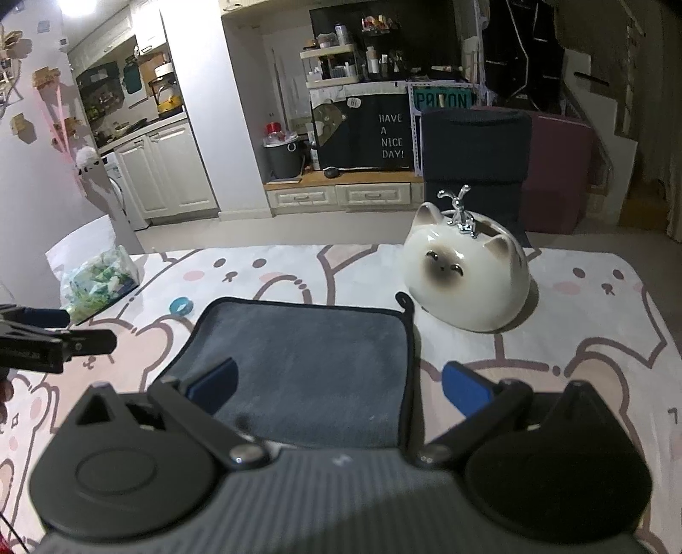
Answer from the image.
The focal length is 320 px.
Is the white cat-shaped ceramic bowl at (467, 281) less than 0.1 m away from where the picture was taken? nope
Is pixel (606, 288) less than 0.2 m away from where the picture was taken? nope
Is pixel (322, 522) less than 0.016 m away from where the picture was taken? nope
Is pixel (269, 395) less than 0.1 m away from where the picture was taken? nope
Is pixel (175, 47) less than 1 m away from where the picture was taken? nope
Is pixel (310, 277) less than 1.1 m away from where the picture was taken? yep
